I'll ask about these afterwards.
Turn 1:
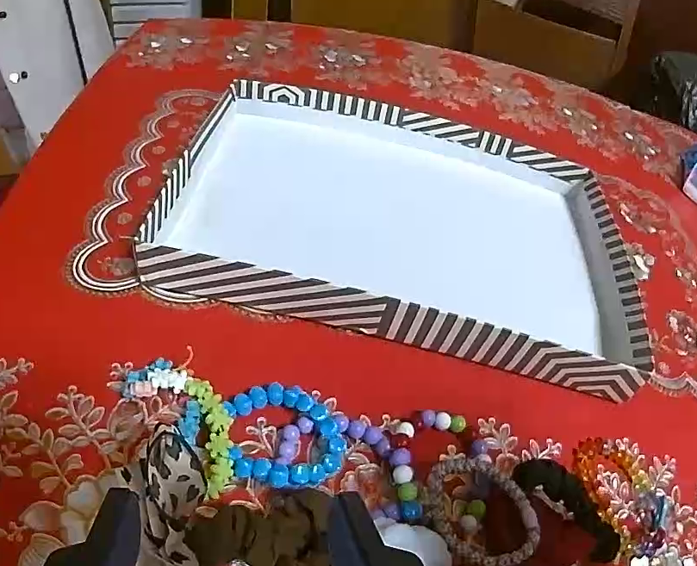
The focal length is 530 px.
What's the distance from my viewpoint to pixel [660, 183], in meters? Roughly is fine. 0.58 meters
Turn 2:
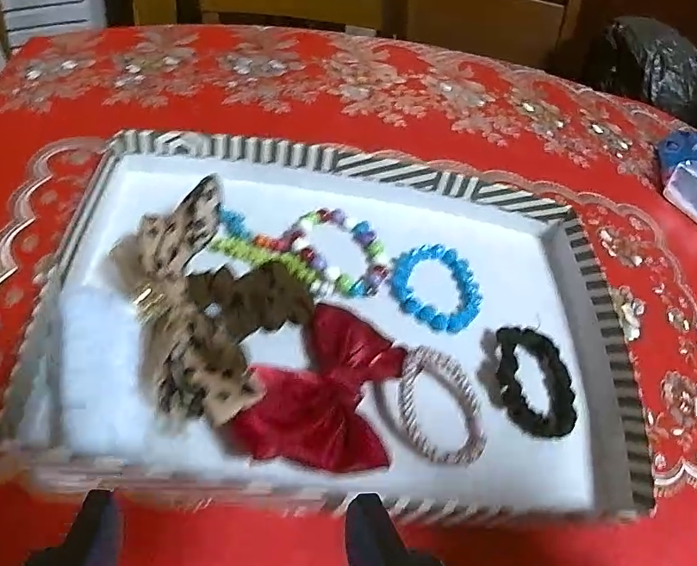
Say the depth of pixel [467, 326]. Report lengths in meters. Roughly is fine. 0.32 meters
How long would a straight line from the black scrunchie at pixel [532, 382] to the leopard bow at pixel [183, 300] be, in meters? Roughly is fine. 0.21 meters
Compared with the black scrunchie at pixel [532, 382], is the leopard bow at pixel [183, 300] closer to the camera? yes
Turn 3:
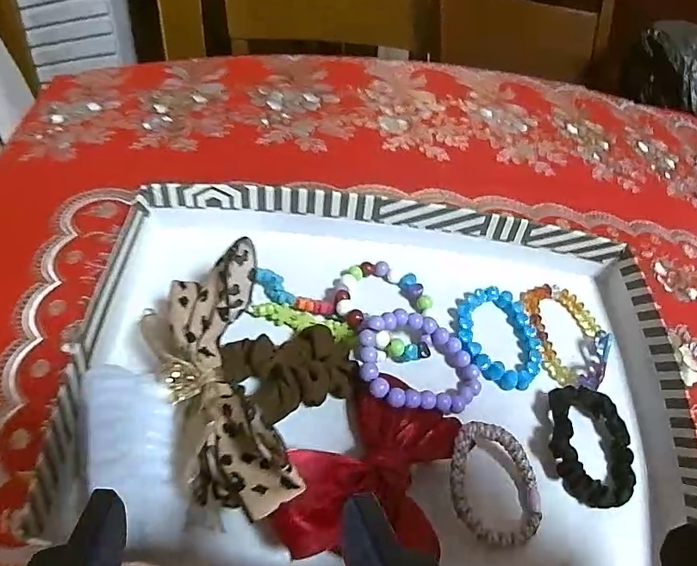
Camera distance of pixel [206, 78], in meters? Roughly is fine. 0.50 meters
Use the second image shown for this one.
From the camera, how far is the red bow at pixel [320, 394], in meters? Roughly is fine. 0.24 meters
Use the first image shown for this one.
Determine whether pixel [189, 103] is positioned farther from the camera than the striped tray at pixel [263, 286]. yes
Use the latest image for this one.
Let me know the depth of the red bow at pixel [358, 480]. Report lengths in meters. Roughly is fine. 0.22 meters
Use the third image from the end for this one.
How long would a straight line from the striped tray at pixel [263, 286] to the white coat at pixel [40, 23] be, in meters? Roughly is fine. 0.76 meters
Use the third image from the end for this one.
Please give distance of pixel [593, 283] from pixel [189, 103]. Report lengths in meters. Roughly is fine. 0.38 meters
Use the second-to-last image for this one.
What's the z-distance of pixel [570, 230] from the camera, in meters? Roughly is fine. 0.37 meters
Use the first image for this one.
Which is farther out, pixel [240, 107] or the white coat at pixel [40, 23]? the white coat at pixel [40, 23]
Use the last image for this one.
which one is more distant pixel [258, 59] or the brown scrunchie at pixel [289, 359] pixel [258, 59]
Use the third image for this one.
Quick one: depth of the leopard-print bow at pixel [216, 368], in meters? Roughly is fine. 0.24 meters
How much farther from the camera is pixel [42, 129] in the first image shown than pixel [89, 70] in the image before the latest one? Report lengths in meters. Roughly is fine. 0.36 meters
